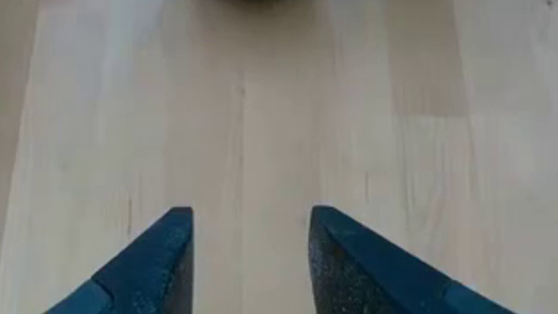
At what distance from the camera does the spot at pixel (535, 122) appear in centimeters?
38.2 cm.
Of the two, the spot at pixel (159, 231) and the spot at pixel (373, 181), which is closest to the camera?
The spot at pixel (159, 231).
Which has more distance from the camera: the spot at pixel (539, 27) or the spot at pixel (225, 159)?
The spot at pixel (539, 27).
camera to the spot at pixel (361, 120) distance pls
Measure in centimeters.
36.9 cm.
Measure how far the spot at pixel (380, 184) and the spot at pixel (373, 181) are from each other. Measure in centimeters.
0.5 cm.
